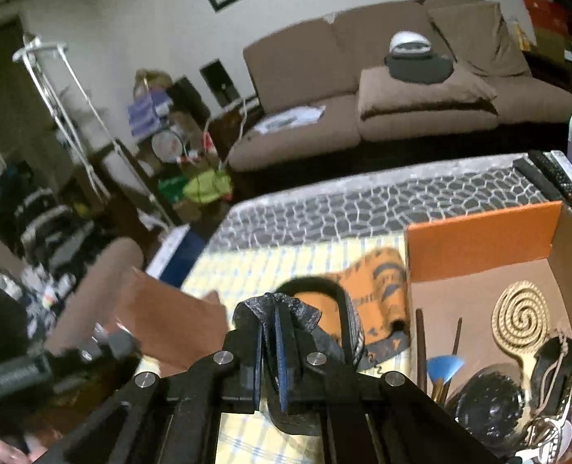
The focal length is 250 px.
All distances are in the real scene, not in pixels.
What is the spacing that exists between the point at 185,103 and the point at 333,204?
1.53m

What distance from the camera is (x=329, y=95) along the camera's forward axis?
4.257 feet

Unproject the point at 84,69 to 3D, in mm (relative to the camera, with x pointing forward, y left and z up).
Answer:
(1096, 1411, 1209)

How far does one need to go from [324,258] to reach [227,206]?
1102 mm

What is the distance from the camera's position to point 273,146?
1.02 m

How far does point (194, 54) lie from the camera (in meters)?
1.42

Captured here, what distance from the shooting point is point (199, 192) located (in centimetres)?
131.0

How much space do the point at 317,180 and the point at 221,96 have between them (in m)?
1.06

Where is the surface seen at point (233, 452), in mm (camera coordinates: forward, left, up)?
(202, 54, -251)

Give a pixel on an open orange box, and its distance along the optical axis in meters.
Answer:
(479, 236), 0.228 meters

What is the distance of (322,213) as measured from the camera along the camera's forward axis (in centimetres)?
49.0

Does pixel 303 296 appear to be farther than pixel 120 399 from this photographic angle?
Yes

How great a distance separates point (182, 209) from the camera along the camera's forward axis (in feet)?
5.03

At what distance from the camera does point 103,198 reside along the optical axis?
823 mm

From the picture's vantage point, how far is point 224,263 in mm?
487

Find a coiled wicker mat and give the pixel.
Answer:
(522, 319)

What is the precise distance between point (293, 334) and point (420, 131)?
0.94 metres

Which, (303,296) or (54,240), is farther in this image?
(54,240)

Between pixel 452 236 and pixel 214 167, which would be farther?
pixel 214 167

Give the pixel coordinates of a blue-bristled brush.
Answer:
(444, 366)

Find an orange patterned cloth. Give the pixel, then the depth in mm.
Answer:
[380,282], 287 mm
